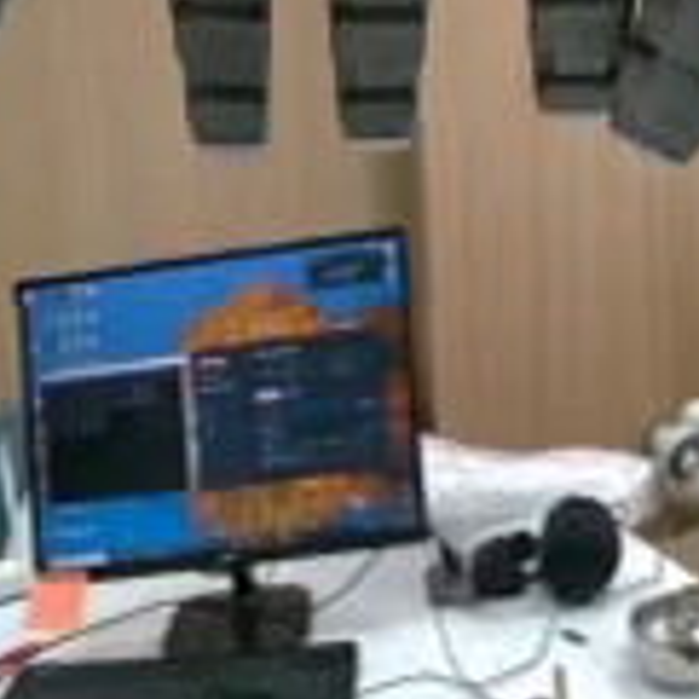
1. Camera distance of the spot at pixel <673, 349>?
It's about 291.9 cm away.
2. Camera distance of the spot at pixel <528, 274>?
It's about 273.7 cm away.
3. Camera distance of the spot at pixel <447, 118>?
It's about 267.6 cm away.
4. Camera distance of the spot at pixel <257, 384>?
It's about 109.1 cm away.
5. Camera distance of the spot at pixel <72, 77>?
It's about 272.4 cm away.
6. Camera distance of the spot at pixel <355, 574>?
It's about 120.1 cm away.
